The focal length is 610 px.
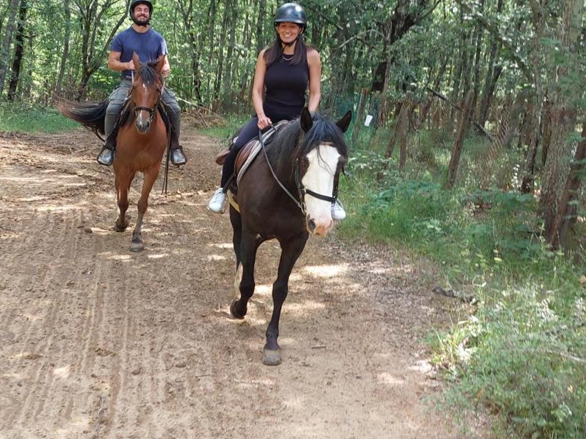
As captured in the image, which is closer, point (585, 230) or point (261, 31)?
point (585, 230)

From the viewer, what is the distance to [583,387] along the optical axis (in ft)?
13.9

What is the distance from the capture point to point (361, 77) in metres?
17.4

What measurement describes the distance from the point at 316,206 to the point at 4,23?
25941mm

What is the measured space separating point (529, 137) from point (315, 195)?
1038 cm

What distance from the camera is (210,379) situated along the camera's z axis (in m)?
4.58

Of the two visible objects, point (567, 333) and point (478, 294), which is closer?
point (567, 333)

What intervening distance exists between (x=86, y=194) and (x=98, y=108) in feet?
5.26

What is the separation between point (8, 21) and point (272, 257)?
19462 millimetres

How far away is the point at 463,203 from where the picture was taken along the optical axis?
9254 mm

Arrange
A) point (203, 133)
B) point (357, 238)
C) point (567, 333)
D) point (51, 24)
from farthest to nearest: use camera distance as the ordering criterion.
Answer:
point (51, 24)
point (203, 133)
point (357, 238)
point (567, 333)

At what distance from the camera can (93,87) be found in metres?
29.9

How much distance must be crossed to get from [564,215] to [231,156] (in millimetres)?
4022

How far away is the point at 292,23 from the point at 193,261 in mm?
3044

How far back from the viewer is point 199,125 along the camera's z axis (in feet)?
74.4

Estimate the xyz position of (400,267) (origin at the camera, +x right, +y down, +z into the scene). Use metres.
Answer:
(1.23, 0.55, 7.57)

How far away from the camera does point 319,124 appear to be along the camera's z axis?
448 centimetres

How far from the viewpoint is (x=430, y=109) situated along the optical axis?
58.8 ft

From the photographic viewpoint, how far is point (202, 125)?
894 inches

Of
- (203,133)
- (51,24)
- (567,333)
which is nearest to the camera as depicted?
(567,333)

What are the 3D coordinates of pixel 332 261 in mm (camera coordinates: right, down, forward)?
(449, 512, 7743)

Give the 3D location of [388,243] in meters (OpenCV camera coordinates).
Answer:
(1.21, 0.30, 8.33)

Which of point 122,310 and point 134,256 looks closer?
point 122,310
